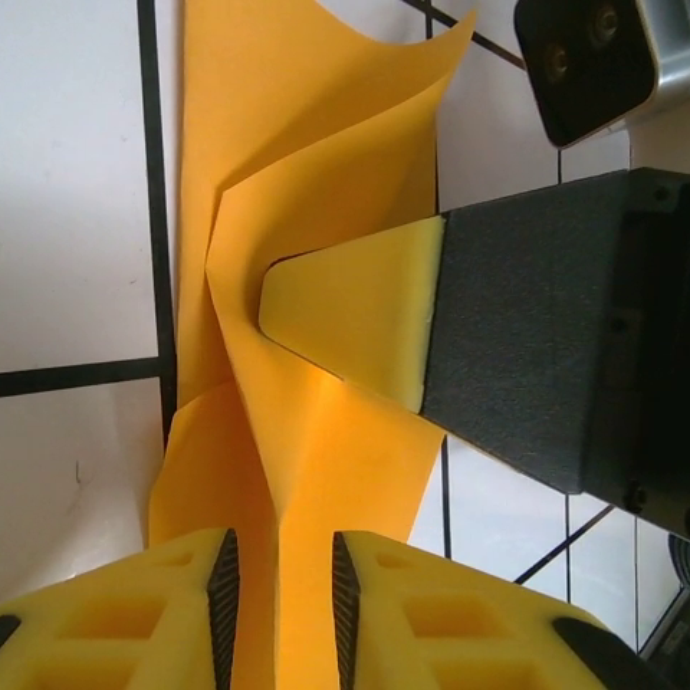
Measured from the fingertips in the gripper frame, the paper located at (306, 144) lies 0.5 centimetres to the right, 5.6 centimetres up and 7.2 centimetres forward.
